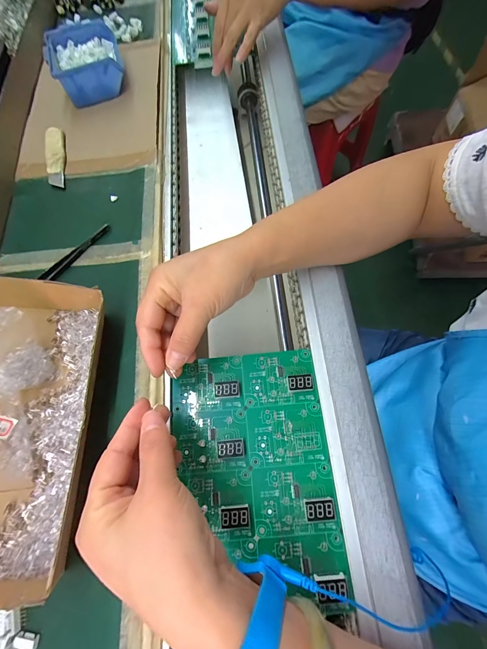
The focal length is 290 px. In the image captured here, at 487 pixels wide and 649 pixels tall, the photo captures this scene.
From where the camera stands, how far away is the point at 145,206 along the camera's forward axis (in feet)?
1.15

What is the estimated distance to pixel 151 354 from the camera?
0.23 metres

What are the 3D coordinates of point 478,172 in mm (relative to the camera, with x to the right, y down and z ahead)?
(189, -122, 234)

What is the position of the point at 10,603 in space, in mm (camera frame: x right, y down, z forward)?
(-149, 178, 185)

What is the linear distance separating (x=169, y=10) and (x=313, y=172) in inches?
19.65

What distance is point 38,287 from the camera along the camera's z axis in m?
0.26

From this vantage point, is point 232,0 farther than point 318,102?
No

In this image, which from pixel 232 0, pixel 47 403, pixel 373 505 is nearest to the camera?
pixel 373 505

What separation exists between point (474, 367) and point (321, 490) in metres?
0.16

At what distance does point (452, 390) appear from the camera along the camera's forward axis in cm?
24.4

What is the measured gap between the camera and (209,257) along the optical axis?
0.23 meters

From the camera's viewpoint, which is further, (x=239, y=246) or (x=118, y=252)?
(x=118, y=252)

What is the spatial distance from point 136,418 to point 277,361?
5.53 inches

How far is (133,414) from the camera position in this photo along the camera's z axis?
0.689 ft

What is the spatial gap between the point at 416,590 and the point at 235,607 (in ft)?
0.52

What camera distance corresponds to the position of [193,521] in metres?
0.16

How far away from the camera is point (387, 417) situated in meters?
0.37

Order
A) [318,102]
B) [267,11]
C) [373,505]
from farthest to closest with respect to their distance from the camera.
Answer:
[318,102]
[267,11]
[373,505]

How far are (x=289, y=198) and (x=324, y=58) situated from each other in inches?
22.34

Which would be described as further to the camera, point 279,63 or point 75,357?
point 279,63

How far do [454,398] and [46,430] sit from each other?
0.34m

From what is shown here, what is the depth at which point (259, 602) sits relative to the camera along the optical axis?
0.16 m

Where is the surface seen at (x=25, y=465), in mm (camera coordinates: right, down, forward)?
(-176, 114, 235)
